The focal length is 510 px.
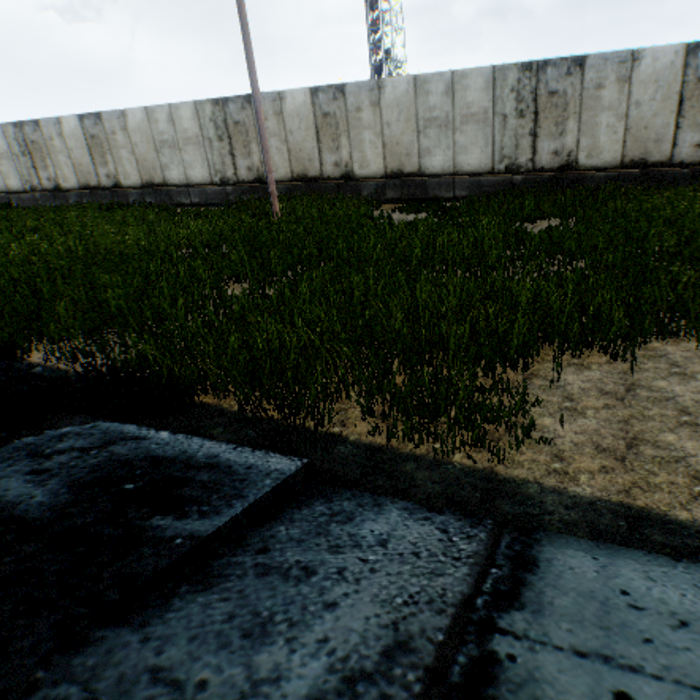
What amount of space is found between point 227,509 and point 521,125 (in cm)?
1504

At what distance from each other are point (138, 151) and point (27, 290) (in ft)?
46.6

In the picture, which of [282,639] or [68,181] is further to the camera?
[68,181]

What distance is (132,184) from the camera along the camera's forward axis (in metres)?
22.5

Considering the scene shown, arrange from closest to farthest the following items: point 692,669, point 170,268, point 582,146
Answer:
1. point 692,669
2. point 170,268
3. point 582,146

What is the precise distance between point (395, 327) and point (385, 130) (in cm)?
1286

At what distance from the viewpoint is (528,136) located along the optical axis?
14904 millimetres

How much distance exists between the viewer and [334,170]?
1810 centimetres

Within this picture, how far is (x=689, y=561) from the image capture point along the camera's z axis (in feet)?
9.60

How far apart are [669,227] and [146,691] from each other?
11610 millimetres

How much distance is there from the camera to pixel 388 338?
5.73 metres

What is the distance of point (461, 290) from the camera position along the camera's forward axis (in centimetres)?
684

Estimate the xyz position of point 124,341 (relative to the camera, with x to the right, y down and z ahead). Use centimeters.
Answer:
(-292, -10, 692)

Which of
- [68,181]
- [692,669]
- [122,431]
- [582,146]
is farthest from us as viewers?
[68,181]

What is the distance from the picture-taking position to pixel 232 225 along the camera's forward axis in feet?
48.9

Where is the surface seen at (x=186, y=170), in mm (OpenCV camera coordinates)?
(-6379, -7080, 20941)

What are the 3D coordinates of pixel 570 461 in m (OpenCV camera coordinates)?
(1.80, 0.91, 3.94)

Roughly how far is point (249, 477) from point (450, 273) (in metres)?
5.15

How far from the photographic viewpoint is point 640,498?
3.47m

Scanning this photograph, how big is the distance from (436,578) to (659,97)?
15225mm

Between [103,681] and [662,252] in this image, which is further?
[662,252]

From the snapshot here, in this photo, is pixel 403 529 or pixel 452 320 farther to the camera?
pixel 452 320

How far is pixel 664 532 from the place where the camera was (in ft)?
10.4
